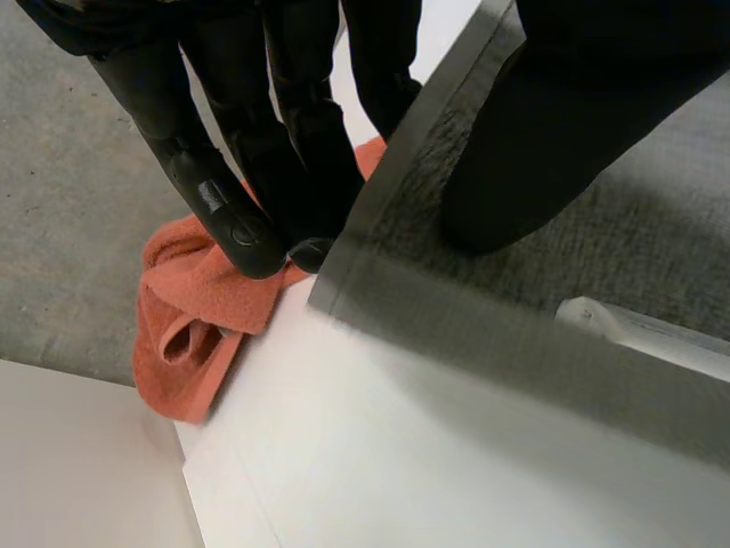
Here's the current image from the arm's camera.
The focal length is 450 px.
The camera sees the spot at pixel (42, 288) at a depth of 19.4 in.
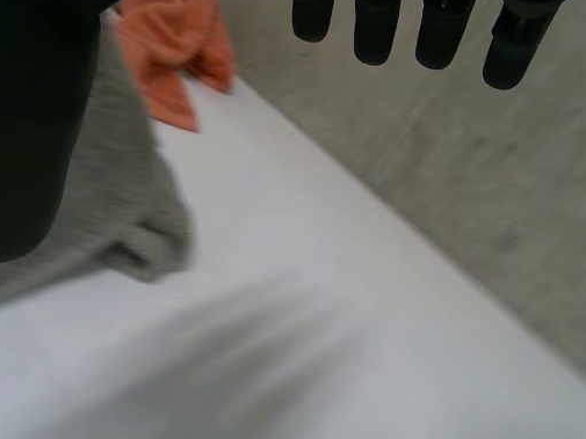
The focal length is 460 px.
The camera sees the spot at pixel (144, 308) at a depth of 10.5 in.
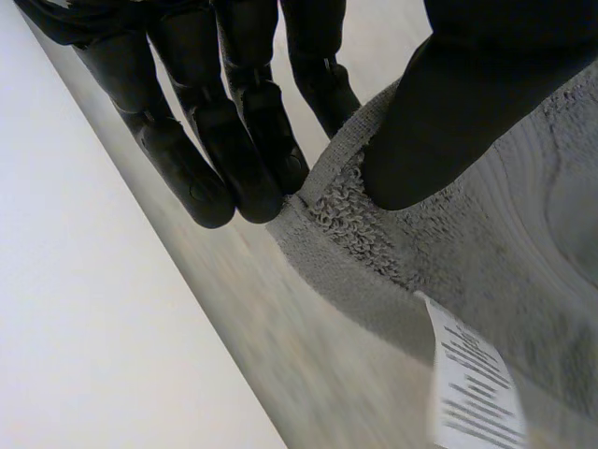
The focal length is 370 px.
The camera sees the spot at pixel (389, 29) at a depth of 22.1 in.
